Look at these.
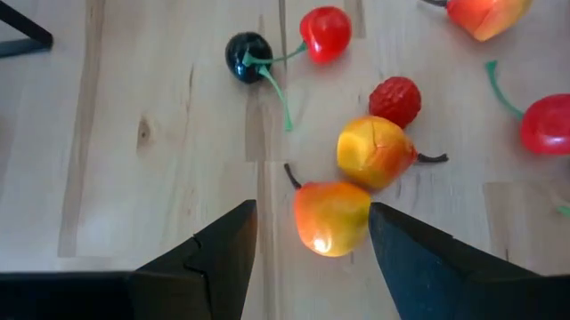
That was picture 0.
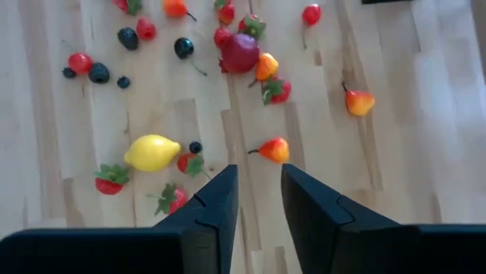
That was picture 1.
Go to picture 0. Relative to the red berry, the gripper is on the left.
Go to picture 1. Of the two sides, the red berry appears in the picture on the left.
